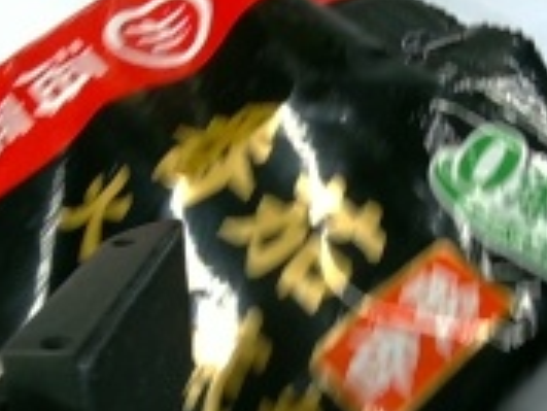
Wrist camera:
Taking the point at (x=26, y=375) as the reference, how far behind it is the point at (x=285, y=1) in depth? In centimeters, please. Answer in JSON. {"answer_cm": 8.4}
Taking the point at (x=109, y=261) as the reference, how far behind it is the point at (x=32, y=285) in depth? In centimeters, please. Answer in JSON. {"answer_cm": 4.7}
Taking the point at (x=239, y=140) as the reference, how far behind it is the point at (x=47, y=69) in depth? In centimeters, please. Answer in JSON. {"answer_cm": 2.5}
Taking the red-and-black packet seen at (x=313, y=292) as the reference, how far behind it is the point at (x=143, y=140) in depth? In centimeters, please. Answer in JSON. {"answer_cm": 2.8}
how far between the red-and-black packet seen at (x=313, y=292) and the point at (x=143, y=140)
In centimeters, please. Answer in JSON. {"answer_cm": 5.2}
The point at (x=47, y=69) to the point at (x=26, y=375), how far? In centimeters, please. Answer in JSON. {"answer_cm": 10.9}
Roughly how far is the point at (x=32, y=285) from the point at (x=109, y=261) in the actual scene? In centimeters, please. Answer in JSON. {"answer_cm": 5.4}
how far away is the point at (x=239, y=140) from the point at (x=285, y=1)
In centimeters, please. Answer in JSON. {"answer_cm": 3.7}
